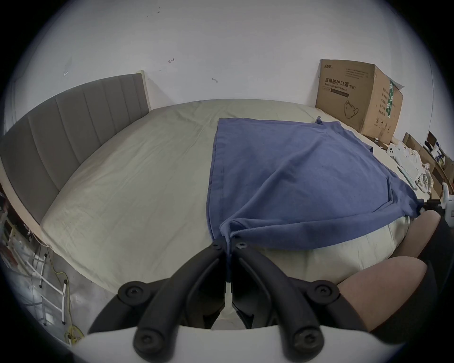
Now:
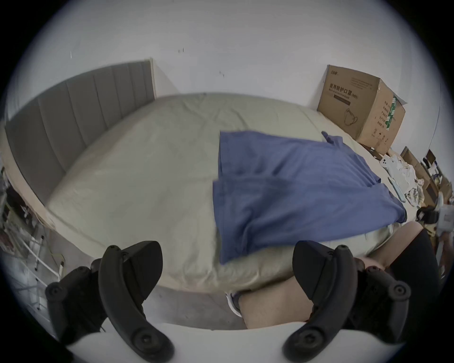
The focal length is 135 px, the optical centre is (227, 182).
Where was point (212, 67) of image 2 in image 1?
[204, 74]
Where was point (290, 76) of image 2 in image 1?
[284, 75]
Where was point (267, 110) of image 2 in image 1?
[265, 110]
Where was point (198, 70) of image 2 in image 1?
[191, 78]
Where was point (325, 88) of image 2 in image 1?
[320, 84]
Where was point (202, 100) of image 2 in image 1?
[197, 108]
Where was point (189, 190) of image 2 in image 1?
[182, 205]
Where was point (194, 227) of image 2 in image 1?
[190, 251]
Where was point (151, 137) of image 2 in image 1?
[143, 148]
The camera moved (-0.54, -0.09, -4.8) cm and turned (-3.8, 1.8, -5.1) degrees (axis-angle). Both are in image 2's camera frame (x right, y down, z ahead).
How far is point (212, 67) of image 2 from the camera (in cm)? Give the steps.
Match in image 1: (204, 74)
Lens distortion: too large to triangulate
Estimated depth ~ 80.5 cm
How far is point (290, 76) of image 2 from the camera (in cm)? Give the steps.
Match in image 1: (284, 75)
Lens distortion: too large to triangulate
Estimated depth ~ 81.6 cm
